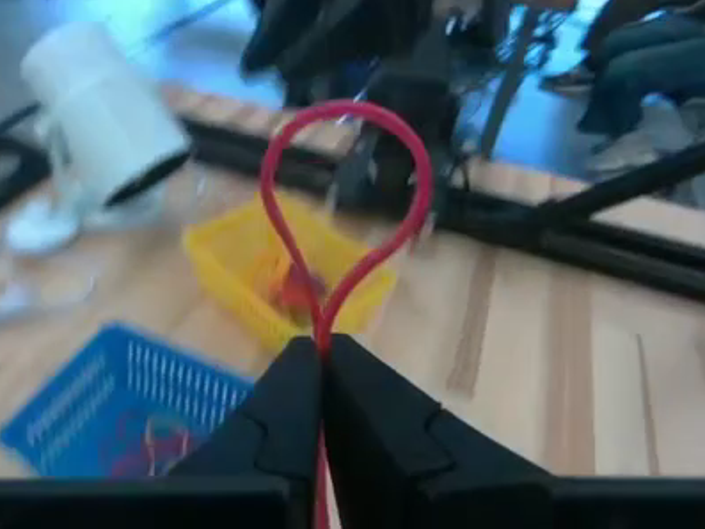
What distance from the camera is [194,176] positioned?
64.8cm

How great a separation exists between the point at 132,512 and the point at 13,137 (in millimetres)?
671

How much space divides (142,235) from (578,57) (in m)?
2.736

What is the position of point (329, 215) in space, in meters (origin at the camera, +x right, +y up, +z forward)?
(-0.027, 0.053, 0.625)

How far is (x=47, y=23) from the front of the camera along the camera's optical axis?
321.9cm

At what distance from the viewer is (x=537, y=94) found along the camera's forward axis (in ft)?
9.316

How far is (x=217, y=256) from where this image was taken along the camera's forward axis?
1.667 ft

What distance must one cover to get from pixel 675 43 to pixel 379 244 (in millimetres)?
1906

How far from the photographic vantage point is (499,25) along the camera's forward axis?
0.308 m

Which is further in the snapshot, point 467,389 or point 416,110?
point 416,110

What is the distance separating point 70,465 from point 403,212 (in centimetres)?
40.7

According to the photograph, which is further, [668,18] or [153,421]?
[668,18]

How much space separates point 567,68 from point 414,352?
273.4 cm

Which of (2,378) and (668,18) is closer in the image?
(2,378)

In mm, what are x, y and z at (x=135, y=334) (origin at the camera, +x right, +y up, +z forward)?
(-152, -49, 386)

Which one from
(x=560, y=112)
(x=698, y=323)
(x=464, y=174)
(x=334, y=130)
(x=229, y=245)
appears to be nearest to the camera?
(x=229, y=245)

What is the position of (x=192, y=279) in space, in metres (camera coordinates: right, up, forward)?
(-0.149, -0.014, 0.520)

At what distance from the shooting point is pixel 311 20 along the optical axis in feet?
1.107

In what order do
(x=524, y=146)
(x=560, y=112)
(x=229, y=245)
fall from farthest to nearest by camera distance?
(x=560, y=112)
(x=524, y=146)
(x=229, y=245)

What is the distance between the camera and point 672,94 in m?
2.098

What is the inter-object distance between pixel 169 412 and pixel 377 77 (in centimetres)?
34.9

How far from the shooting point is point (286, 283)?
1.599 feet

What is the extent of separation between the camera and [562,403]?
1.570ft
